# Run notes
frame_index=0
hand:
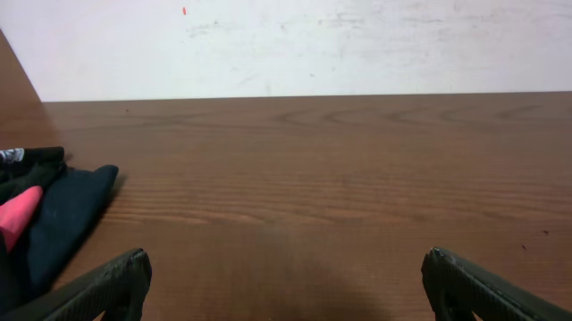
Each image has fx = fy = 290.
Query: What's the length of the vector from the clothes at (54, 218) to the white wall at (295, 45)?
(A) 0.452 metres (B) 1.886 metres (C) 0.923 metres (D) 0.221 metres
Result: A
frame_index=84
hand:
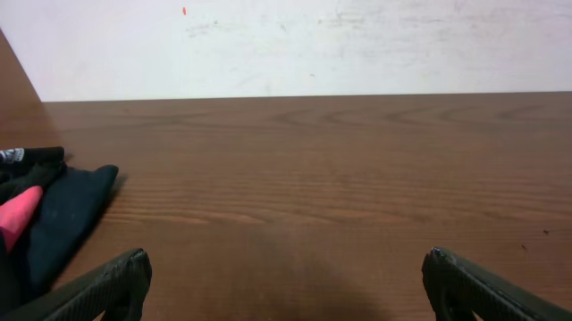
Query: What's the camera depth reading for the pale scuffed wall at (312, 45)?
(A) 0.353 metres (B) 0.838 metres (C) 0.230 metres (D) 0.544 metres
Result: D
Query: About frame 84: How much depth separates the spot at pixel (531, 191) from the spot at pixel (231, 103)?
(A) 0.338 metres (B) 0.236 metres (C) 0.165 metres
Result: B
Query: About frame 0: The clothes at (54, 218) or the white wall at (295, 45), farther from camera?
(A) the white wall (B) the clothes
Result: A
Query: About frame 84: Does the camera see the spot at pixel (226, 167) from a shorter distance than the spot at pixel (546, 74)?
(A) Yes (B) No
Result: A
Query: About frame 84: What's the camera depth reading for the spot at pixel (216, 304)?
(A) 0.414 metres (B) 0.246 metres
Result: B
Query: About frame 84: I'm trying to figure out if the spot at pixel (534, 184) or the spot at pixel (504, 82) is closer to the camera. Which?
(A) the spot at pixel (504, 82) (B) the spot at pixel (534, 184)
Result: B
